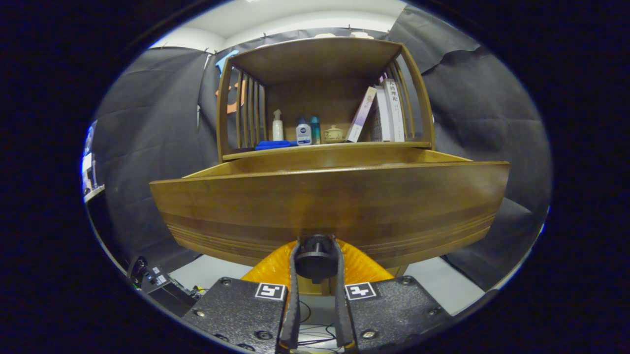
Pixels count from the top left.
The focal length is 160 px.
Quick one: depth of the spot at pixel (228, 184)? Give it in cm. 12.5 centimetres
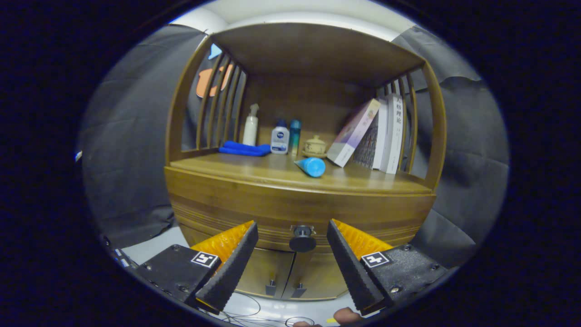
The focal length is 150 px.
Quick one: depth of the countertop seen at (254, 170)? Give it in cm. 23.6 centimetres
